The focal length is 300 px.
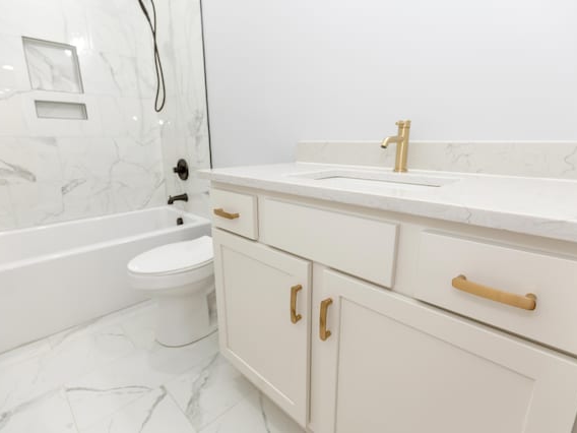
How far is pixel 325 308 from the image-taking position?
2.45 feet

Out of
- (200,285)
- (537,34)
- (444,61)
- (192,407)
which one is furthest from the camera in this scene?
(200,285)

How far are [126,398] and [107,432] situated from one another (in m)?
0.14

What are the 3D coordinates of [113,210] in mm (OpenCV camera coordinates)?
(-1307, -42, 2216)

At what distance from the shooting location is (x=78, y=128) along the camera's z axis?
1976 mm

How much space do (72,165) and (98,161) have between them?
15 cm

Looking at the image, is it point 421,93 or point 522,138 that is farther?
point 421,93

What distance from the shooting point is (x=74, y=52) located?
190 centimetres

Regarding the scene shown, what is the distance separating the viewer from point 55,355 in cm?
140

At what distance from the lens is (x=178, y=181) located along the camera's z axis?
2304mm

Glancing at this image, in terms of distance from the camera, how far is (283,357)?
3.04 feet

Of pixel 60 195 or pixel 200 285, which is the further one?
pixel 60 195

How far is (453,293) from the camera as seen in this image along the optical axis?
21.5 inches

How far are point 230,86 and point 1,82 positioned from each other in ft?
4.24

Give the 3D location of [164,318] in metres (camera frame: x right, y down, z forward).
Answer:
(-0.61, 0.50, 1.45)

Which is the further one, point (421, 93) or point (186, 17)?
point (186, 17)

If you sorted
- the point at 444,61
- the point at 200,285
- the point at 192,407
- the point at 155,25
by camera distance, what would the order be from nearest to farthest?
the point at 444,61
the point at 192,407
the point at 200,285
the point at 155,25

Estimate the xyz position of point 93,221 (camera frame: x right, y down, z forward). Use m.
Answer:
(-1.38, 0.03, 2.10)

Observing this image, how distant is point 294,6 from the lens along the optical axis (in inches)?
50.6

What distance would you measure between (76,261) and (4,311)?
35cm

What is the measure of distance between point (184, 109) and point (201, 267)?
4.00 feet

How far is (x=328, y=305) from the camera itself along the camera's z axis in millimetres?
751

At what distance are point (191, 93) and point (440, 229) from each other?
1.84 metres
